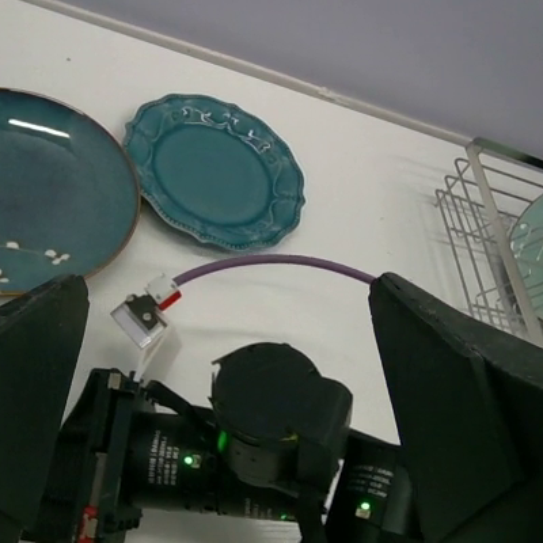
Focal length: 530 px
the scalloped plate at column 220, row 177 breadth (cm) ... 20.1
the scalloped plate at column 220, row 177 z-depth (cm) ... 57.0
